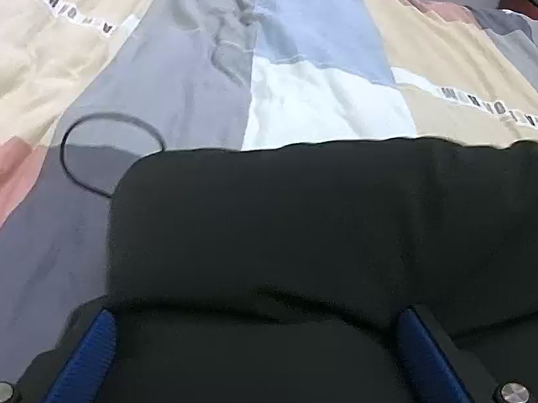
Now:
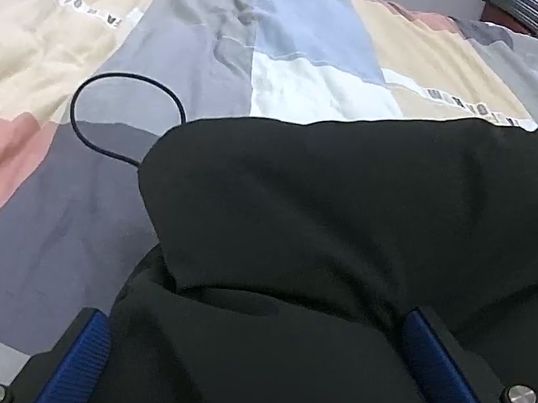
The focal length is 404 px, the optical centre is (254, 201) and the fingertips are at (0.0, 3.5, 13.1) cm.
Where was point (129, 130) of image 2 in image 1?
[115, 153]
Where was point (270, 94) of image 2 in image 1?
[269, 103]
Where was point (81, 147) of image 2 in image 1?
[65, 177]
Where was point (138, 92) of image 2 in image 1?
[128, 109]
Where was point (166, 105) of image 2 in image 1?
[156, 123]
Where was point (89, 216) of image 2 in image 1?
[76, 247]
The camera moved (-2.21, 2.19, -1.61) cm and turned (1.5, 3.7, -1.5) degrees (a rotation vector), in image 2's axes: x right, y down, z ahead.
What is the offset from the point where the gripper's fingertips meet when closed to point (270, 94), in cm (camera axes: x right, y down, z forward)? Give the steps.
Same point in image 1: (269, 103)
Lens distortion: small
Corrected for the turn = (269, 103) rotated by (-1.5, -3.7, 1.5) degrees = (245, 114)
Parallax in x = 245 − 270 = -25 px
Pixels from centre = 245 − 254 = -9 px
Depth = (focal length × move right − pixels from centre × move ahead) / parallax = (404 × (-2.21) − (-9) × (-1.61)) / (-25) = (-892.84 − 14.49) / (-25) = -907.33 / (-25) = 36.3 cm
Right of the camera ≈ 1.5 cm
Down from the camera ≈ -9.8 cm
Offset = (right, down, depth) − fingertips = (1.5, -9.8, 36.3) − (0.0, 3.5, 13.1) = (1.5, -13.3, 23.2) cm
Between the fingers? no
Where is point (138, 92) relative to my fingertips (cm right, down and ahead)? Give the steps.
Same point in image 1: (128, 109)
Lens distortion: small
Corrected for the turn = (128, 109) rotated by (-1.5, -3.7, 1.5) degrees = (102, 114)
Parallax in x = 102 − 138 = -36 px
Pixels from centre = 102 − 254 = -152 px
Depth = (focal length × move right − pixels from centre × move ahead) / parallax = (404 × (-2.21) − (-152) × (-1.61)) / (-36) = (-892.84 − 244.72) / (-36) = -1137.56 / (-36) = 31.6 cm
Right of the camera ≈ -9.6 cm
Down from the camera ≈ -9.1 cm
Offset = (right, down, depth) − fingertips = (-9.6, -9.1, 31.6) − (0.0, 3.5, 13.1) = (-9.6, -12.6, 18.5) cm
Between the fingers? no
